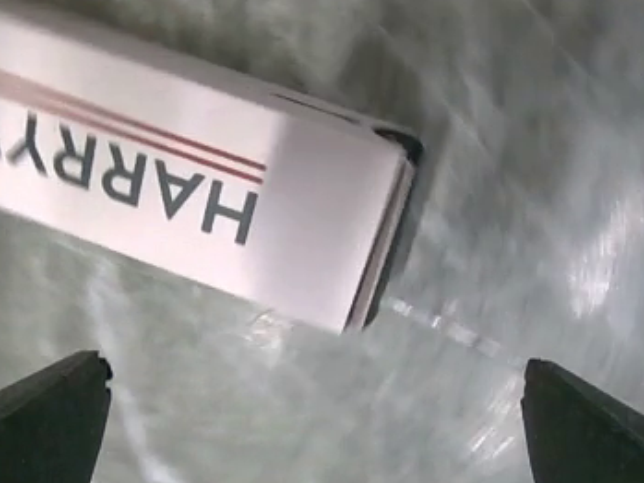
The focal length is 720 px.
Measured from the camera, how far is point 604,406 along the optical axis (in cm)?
10.9

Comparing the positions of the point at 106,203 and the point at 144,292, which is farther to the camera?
the point at 144,292

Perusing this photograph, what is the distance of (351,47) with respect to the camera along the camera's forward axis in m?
0.220

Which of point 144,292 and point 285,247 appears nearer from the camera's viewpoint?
point 285,247

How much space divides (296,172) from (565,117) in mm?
81

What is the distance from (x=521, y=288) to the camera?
23.1 centimetres

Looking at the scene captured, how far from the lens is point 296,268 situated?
20.9cm

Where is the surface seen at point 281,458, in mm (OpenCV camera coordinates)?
(-15, 83, 271)

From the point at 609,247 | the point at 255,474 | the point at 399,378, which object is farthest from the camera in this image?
the point at 255,474

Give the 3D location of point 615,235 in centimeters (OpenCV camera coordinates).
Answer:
(9.0, -0.2, 21.9)

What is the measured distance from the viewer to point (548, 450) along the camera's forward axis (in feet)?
0.414

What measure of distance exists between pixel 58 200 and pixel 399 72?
10.9cm

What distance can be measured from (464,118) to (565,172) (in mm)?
35

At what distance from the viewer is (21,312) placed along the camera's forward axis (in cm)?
27.6

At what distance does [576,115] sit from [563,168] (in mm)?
16

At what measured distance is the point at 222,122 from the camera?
0.201 m

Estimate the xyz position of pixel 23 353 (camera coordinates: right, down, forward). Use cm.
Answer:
(-11.6, 4.4, 28.2)

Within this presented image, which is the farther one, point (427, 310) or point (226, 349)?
point (226, 349)

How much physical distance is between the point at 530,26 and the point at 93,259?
6.54 inches

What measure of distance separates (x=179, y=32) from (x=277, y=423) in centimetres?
14.0

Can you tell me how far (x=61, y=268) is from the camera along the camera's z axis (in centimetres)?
26.6

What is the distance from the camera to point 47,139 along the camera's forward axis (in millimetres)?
213

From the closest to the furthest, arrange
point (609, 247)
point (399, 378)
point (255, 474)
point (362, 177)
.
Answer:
point (362, 177) → point (609, 247) → point (399, 378) → point (255, 474)
